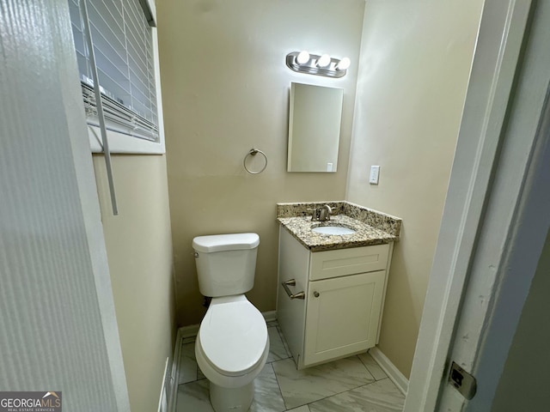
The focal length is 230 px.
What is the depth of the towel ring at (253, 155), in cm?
157.8
